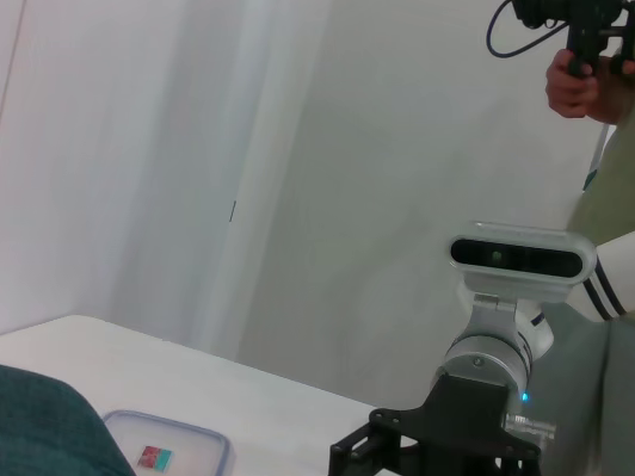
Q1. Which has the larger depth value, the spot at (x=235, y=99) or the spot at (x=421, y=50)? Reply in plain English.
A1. The spot at (x=421, y=50), by depth.

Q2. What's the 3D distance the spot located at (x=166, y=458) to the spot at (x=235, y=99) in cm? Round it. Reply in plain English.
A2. Somewhere around 76 centimeters.

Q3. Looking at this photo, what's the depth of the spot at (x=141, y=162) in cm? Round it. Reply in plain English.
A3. 93 centimeters from the camera.

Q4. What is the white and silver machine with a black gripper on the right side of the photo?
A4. A robot arm

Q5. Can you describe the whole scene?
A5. A white table stands in front of pale walls or curtains, with a shallow, light-coloured tray holding a small red and teal item. A robot arm with a black gripper and a camera-like unit is on the right, and a person's hands hold a dark device at the upper right. Part of a dark teal object shows at the lower left.

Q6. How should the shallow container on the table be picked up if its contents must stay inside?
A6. Keep it level and lift gently

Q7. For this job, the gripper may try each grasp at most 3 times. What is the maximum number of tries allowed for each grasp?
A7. 3 tries

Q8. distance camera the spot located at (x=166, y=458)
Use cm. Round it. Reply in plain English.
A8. Looks like 56 centimeters.

